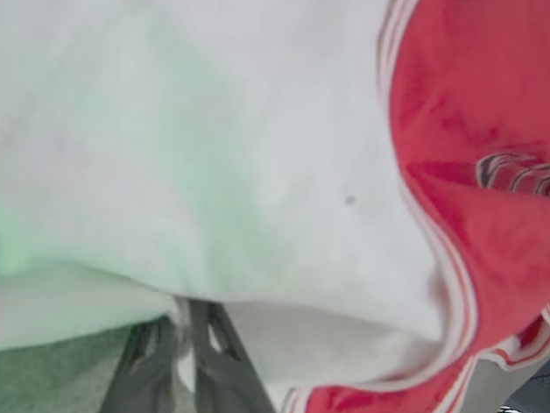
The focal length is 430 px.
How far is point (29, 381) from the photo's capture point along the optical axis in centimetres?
8.3

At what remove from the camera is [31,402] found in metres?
0.084

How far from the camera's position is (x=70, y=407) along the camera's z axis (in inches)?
3.55

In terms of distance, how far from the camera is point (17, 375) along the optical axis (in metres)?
0.081
